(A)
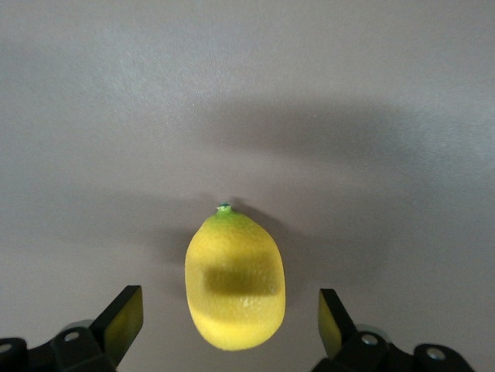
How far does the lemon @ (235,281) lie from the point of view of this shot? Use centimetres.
16.2 centimeters.
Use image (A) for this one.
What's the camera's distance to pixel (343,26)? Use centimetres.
17.5 centimeters.
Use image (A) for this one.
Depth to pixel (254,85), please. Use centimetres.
18.5 centimeters.
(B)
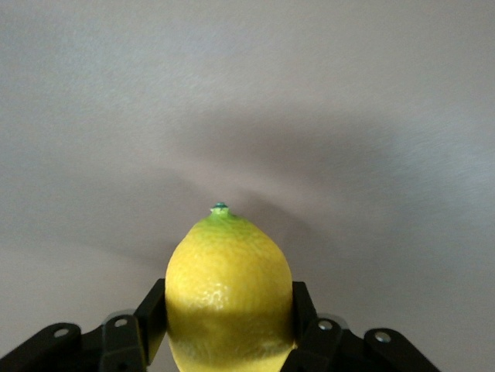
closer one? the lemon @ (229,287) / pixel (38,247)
The lemon @ (229,287).
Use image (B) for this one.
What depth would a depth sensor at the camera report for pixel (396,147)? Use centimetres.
17.8 centimeters.
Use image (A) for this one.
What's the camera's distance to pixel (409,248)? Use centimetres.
21.1 centimeters.
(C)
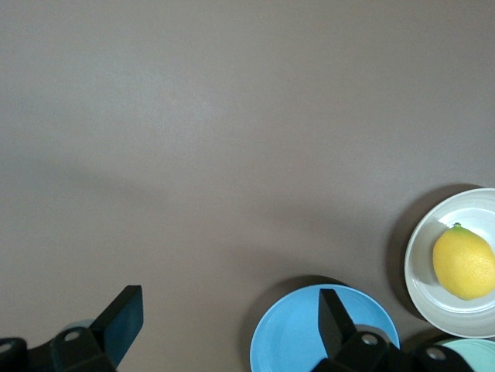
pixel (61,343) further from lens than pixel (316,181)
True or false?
False.
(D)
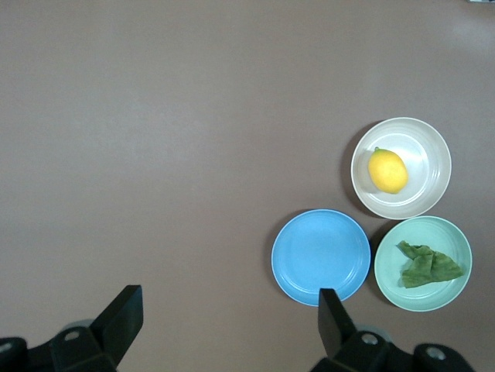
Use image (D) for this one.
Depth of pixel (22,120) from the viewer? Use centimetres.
58.0 centimeters.
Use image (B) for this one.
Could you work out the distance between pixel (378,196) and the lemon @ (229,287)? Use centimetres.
11.8 centimeters.
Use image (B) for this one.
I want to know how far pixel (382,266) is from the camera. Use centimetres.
19.8 centimeters.
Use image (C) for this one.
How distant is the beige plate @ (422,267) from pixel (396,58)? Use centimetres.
27.3 centimeters.
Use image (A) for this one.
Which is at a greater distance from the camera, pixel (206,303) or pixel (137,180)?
Pixel (137,180).
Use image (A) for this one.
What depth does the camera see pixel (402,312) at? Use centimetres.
22.6 centimeters.
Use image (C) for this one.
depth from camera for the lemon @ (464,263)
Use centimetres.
35.2 centimeters.
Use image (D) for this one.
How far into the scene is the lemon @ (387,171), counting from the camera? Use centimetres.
54.6 centimeters.
